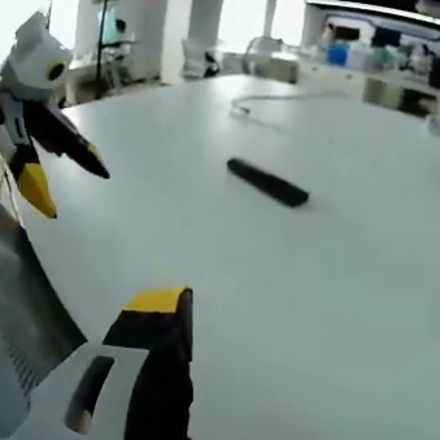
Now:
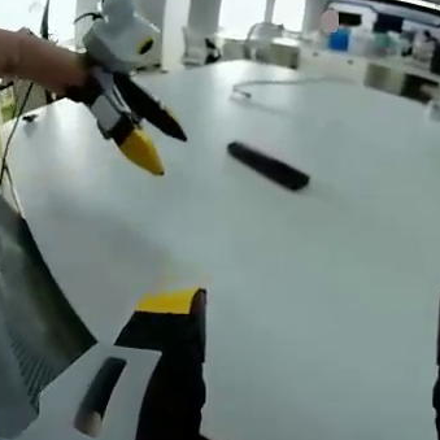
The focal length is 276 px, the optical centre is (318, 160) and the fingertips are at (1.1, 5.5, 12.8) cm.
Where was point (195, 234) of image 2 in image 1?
[193, 248]
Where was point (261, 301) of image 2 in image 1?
[258, 313]
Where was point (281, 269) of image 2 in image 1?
[278, 283]
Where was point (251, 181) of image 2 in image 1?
[249, 197]
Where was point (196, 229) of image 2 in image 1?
[194, 243]
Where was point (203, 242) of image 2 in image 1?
[200, 256]
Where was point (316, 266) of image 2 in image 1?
[314, 281]
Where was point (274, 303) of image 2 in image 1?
[271, 315]
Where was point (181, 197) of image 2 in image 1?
[178, 212]
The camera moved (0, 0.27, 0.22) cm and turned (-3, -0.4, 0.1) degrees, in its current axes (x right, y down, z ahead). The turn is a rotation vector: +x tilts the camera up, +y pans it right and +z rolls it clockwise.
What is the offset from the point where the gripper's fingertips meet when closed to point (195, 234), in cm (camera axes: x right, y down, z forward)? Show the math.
In image 1: (193, 248)
Lens distortion: too large to triangulate
Depth by eye ≈ 26.4 cm
Right of the camera ≈ -13.1 cm
Down from the camera ≈ 7.8 cm
Offset = (right, down, depth) - fingertips = (-13.1, 7.8, 26.4) - (1.1, 5.5, 12.8) = (-14.2, 2.3, 13.6) cm
Between the fingers? no
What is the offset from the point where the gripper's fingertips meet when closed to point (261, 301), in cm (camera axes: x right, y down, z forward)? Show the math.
In image 1: (258, 313)
Lens distortion: too large to triangulate
Depth by eye ≈ 21.1 cm
Right of the camera ≈ -4.9 cm
Down from the camera ≈ 12.1 cm
Offset = (right, down, depth) - fingertips = (-4.9, 12.1, 21.1) - (1.1, 5.5, 12.8) = (-6.0, 6.6, 8.3) cm
Between the fingers? no
